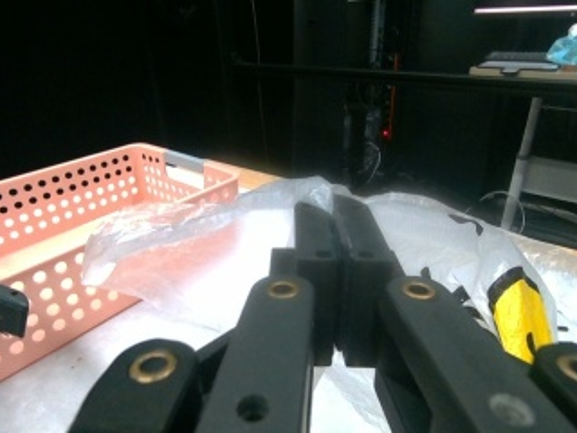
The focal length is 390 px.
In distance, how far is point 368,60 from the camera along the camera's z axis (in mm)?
1897

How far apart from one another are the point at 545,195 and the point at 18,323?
5.728 feet

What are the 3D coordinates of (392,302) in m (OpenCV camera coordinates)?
(0.019, 0.015, 0.069)

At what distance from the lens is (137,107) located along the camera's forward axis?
130.5 cm

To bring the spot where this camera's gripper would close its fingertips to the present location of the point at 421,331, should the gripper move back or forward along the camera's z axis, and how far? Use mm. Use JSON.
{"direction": "back", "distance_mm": 51}

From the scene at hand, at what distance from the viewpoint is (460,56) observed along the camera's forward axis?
1.747 m

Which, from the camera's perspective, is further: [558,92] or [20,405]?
[558,92]

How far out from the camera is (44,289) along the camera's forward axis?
0.958ft

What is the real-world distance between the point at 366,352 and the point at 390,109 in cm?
209.8

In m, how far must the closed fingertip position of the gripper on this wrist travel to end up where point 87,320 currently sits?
0.290

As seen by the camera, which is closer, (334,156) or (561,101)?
(561,101)

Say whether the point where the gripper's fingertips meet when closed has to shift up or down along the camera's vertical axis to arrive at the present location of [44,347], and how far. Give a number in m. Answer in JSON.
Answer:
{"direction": "down", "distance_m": 0.095}

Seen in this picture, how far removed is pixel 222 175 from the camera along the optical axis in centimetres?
42.4

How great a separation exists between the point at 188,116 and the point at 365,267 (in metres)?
1.489

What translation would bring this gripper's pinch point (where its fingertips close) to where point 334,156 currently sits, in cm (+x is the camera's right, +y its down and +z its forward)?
(19.0, -27.0, 159.2)

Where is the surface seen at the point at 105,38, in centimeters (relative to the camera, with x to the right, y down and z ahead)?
(-53.9, -52.5, 116.0)

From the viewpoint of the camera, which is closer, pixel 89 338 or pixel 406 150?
pixel 89 338

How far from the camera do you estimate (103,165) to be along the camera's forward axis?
51.5 centimetres

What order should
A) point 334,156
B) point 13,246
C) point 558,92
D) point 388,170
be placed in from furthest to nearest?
point 388,170
point 334,156
point 558,92
point 13,246

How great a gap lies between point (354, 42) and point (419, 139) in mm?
578

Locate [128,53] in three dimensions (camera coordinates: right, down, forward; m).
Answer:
(-0.499, -0.512, 1.233)

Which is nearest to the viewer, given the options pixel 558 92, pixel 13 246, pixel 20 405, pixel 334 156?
pixel 20 405

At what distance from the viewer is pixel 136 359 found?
0.188 ft

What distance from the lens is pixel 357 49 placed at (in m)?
1.765

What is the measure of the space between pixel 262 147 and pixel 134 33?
56.1cm

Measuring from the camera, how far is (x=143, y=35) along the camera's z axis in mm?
1262

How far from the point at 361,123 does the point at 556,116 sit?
0.879 m
